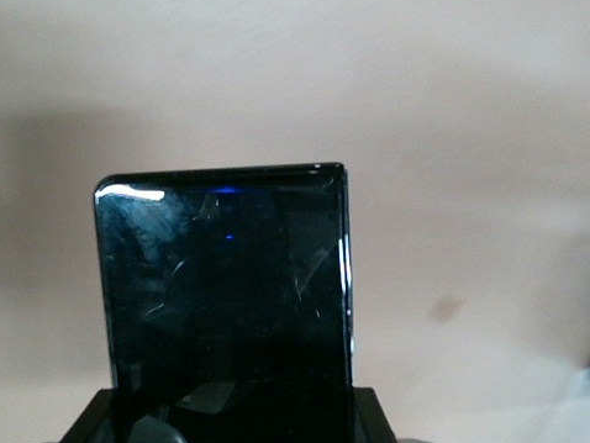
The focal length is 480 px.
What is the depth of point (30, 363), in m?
0.28
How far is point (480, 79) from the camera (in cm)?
33.8
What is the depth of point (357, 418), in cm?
13.8
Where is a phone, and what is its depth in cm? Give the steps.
Location: (224, 262)
Opposite edges: (110, 348), (350, 337)
Apparent size = √((350 - 110)² + (348 - 337)²) = 240 px
Physical size ≈ 6.9 cm
Distance from the camera = focal length × physical size / apparent size = 480 × 6.9 / 240 = 13.8 cm
